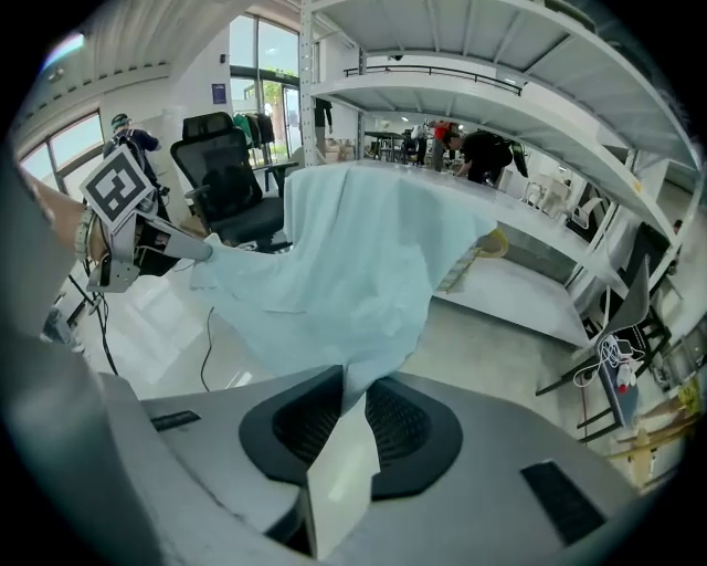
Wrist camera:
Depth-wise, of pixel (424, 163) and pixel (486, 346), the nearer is pixel (486, 346).
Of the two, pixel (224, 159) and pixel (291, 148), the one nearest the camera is pixel (224, 159).
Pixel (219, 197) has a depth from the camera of 82.9 cm.
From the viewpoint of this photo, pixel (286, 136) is 370.3 cm away.
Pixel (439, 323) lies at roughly 89.8 cm from the camera.
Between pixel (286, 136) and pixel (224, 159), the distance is 458.4 cm.
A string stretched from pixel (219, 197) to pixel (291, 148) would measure 475.7 cm.
